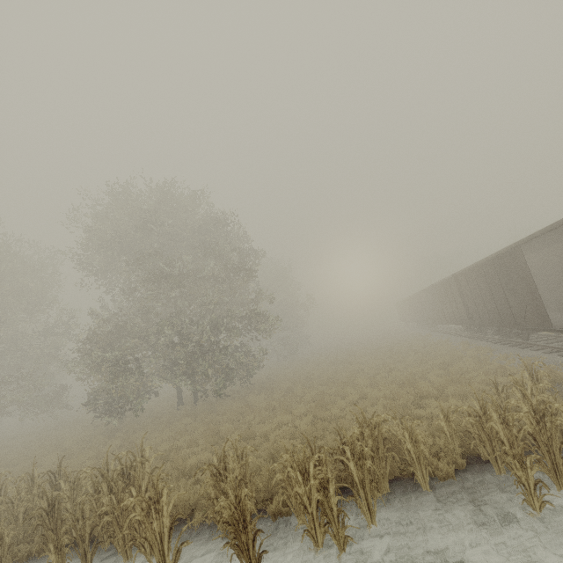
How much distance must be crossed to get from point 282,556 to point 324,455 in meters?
2.13

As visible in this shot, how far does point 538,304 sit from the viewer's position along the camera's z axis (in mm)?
11141

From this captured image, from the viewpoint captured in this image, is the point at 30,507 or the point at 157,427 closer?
the point at 30,507

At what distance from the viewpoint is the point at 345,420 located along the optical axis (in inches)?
384

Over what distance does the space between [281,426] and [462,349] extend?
1335 cm

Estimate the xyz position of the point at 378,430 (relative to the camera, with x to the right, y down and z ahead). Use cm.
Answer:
(226, 346, 654)

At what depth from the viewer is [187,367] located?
16953 mm

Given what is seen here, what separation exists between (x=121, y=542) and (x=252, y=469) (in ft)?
11.0

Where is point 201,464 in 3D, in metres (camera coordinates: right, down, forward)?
(-2.73, 6.22, 9.54)

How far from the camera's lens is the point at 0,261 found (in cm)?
2153

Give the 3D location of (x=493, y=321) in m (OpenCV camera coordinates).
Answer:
(11.69, 2.21, 15.55)

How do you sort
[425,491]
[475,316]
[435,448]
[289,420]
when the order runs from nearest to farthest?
[425,491] → [435,448] → [289,420] → [475,316]

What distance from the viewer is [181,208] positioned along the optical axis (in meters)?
21.5

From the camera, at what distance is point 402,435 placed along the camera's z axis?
7.27m

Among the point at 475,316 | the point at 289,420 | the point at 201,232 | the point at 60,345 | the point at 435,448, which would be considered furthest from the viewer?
the point at 60,345

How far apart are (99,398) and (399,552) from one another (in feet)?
72.3

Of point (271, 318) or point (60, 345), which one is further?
point (60, 345)

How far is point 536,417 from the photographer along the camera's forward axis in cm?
550

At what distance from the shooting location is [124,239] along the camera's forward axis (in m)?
20.7

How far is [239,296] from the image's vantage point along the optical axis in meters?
22.9

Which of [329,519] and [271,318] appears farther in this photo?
[271,318]

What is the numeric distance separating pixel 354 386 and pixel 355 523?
32.2 ft
